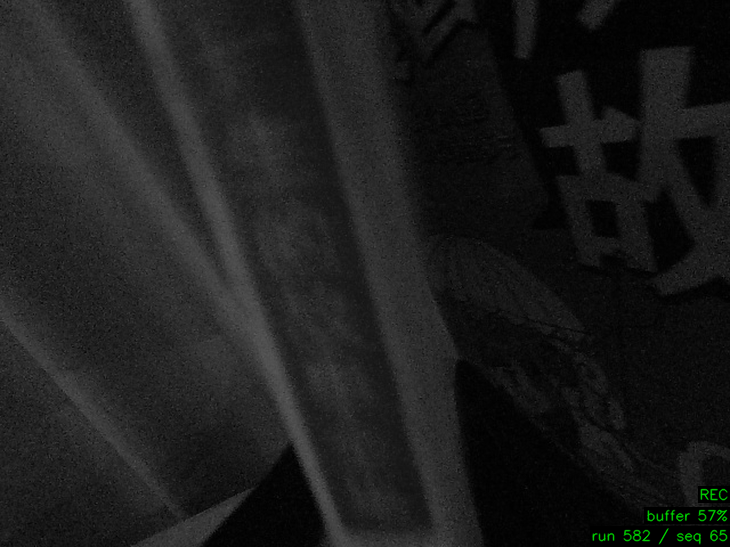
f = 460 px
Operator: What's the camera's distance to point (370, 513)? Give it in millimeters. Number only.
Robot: 68
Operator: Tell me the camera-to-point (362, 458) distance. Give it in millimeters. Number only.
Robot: 66
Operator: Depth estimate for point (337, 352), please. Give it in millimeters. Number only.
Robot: 64
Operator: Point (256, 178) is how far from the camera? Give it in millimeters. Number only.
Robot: 62
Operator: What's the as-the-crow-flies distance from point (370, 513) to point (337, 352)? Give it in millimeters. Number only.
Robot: 25
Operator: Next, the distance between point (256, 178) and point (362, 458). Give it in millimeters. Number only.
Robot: 43
